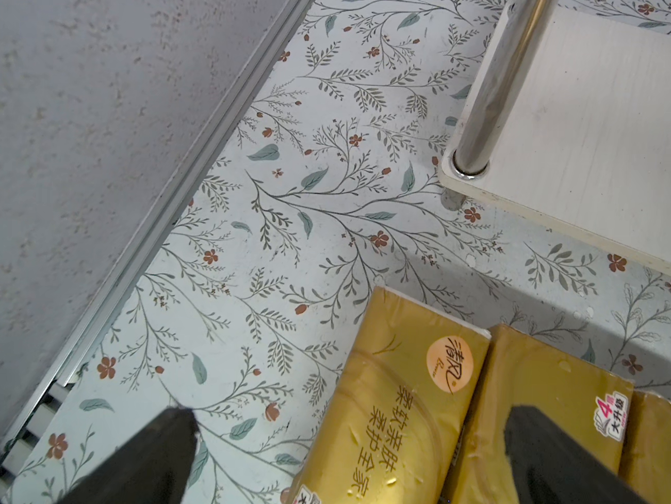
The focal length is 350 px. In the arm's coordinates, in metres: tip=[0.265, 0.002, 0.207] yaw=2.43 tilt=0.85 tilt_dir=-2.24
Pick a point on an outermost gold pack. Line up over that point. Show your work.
Outermost gold pack: at (367, 483)
Going straight down, the gripper lands at: (371, 398)
Error right in the picture ~ -0.003 m
Error up in the picture ~ -0.041 m
Picture right, in the arm's axes = (cos(yaw), sin(yaw)) = (cos(2.43), sin(2.43)) = (-0.757, 0.653)
Picture up, in the arm's axes = (-sin(yaw), cos(yaw)) = (-0.653, -0.757)
Move = error right * picture right + error up * picture up = -0.003 * (-0.757, 0.653) + (-0.041) * (-0.653, -0.757) = (0.029, 0.029) m
Goal = tip + move = (0.265, 0.002) + (0.029, 0.029) = (0.294, 0.031) m
Length of the move = sqrt(0.029**2 + 0.029**2) = 0.041 m
Already lined up (within 0.02 m)? 0.041 >= 0.02, so no
